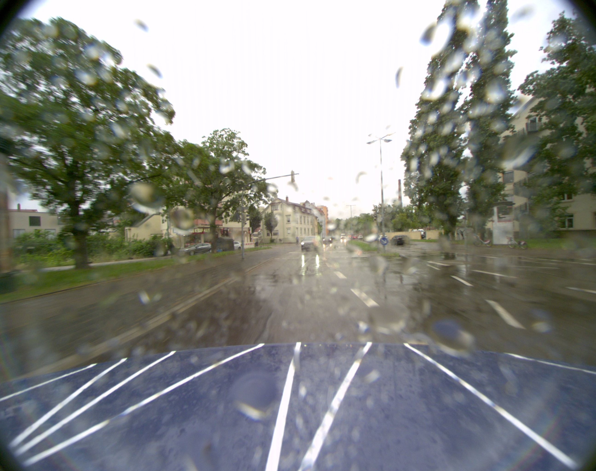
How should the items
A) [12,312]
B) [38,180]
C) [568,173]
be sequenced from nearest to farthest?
[12,312], [38,180], [568,173]

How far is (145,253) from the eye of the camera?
953 inches

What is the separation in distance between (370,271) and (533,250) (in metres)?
15.7

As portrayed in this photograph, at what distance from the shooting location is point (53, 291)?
21.1ft

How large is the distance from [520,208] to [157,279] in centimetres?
4693

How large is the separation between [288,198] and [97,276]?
54489mm

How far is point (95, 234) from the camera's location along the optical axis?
434 inches

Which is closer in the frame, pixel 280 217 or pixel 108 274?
pixel 108 274

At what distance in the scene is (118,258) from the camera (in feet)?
71.7

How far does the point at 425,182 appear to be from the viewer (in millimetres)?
26307

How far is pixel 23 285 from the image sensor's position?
25.5ft

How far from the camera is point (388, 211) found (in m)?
72.9

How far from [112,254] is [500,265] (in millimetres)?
42111

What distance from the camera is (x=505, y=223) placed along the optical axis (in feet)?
62.0

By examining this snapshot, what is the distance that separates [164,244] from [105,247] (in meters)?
8.52

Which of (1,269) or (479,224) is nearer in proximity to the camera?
(1,269)

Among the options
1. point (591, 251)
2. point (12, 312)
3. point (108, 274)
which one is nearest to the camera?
point (12, 312)

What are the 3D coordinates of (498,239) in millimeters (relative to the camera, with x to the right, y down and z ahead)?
(18382, 135, 19296)

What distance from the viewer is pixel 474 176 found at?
2382cm

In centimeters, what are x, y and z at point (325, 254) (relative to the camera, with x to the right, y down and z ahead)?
(234, 152, 1890)

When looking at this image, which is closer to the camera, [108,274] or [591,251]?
[108,274]

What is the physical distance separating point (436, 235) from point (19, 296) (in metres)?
50.8

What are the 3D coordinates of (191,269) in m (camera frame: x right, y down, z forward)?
(-5.55, 1.64, 10.80)
